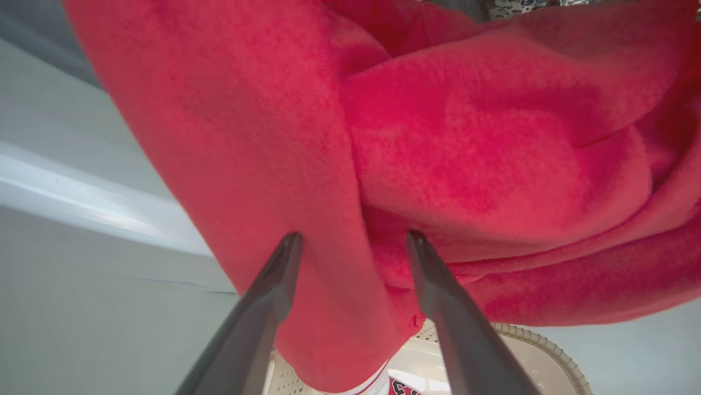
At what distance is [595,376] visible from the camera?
34.4 centimetres

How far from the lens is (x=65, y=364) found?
0.861 feet

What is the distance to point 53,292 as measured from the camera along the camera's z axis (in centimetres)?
27.9

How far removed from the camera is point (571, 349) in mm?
350
